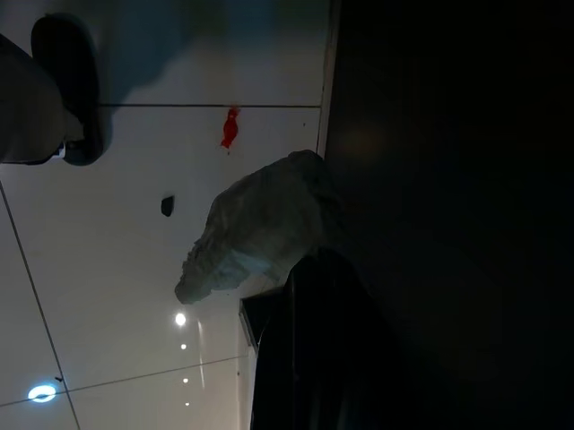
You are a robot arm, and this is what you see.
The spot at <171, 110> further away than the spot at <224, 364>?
Nope
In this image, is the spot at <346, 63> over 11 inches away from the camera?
Yep
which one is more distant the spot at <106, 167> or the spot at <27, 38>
The spot at <106, 167>
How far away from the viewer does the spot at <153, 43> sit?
20.6 inches
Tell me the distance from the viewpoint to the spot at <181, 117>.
22.5 inches
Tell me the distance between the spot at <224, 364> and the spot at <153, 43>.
26.4 inches
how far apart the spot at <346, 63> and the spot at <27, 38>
17.4 inches
